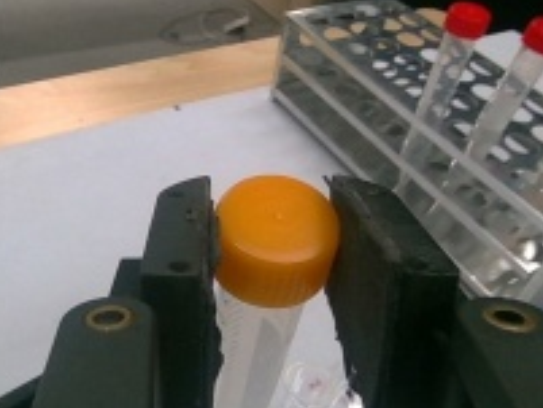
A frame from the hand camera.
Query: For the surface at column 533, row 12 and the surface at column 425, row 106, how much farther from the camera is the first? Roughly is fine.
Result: 0.88 m.
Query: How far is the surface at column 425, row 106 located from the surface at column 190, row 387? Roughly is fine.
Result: 0.29 m.
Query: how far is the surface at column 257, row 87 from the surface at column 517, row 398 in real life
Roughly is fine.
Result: 0.43 m.
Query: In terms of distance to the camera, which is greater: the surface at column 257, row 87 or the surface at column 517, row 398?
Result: The surface at column 257, row 87.
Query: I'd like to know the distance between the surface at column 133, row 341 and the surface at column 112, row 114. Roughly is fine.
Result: 0.41 m.
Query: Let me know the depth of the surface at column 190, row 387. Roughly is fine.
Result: 0.08 m.
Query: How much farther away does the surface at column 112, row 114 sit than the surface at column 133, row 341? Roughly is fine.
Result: 0.38 m.
